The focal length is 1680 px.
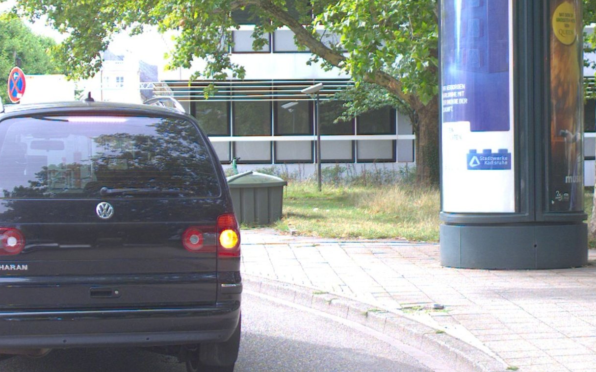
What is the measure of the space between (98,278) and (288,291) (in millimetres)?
6964

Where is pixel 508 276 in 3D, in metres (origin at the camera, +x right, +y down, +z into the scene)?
(2.05, 0.87, 16.38)

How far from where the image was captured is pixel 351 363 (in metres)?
11.3

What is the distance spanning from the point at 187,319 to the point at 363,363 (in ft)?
8.39

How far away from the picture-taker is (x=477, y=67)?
56.0 ft

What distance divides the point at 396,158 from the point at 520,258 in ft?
132

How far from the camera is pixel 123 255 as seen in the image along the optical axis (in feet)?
29.8

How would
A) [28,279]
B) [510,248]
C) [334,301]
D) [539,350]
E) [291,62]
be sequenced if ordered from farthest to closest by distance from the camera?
[291,62]
[510,248]
[334,301]
[539,350]
[28,279]

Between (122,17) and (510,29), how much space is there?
92.0 feet

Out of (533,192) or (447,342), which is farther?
(533,192)

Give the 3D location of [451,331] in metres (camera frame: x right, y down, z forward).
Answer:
(1.10, 1.04, 12.13)

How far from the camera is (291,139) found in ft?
186

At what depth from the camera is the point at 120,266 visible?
897 cm

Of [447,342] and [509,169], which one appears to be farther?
[509,169]

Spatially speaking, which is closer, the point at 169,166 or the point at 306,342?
the point at 169,166

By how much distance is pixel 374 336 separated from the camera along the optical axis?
12779mm

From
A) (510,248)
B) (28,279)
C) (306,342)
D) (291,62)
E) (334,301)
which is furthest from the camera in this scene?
(291,62)

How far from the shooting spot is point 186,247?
913 cm

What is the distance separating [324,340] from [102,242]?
3.91 metres

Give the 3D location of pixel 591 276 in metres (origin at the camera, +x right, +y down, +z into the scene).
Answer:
(2.80, 0.86, 16.04)

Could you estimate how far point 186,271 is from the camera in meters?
9.06

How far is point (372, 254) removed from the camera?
19364 mm

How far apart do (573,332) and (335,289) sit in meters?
3.79
